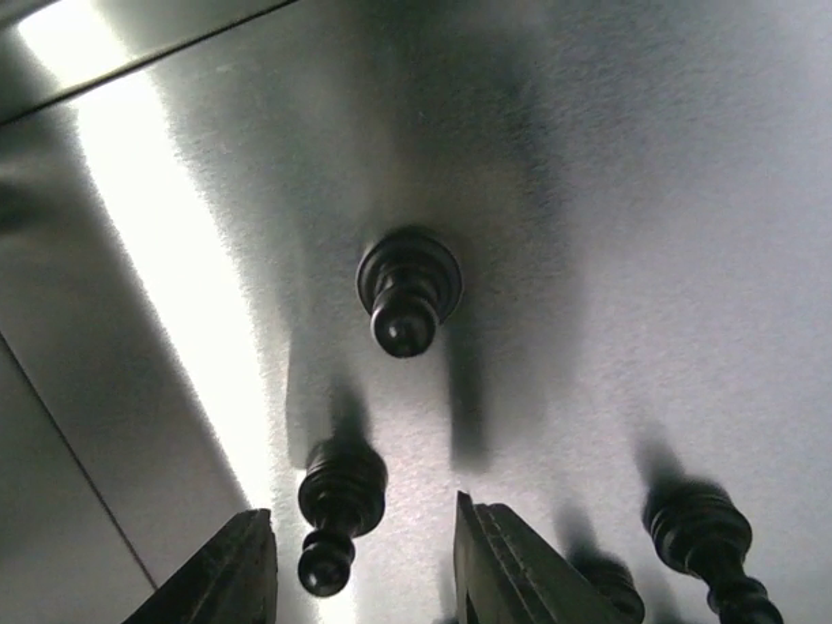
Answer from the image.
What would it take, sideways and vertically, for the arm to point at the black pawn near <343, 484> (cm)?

left by 0.6 cm; up by 0.3 cm

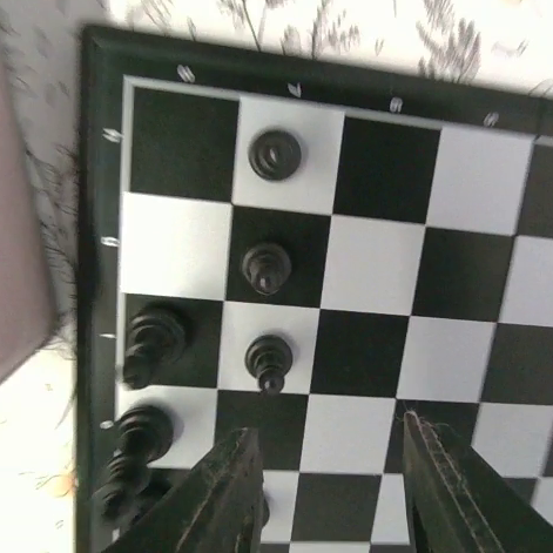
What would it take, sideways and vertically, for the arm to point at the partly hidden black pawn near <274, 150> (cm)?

left by 2.1 cm; up by 4.1 cm

